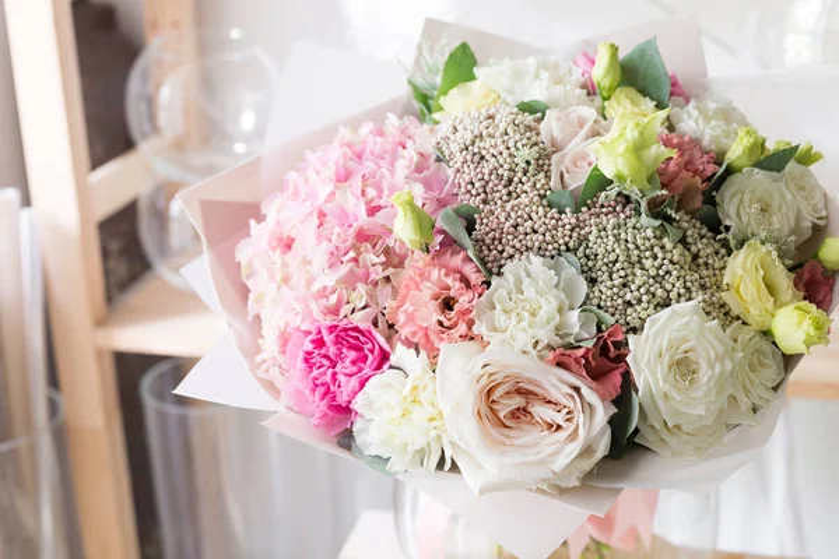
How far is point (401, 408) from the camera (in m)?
0.57
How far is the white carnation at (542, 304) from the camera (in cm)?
55.4
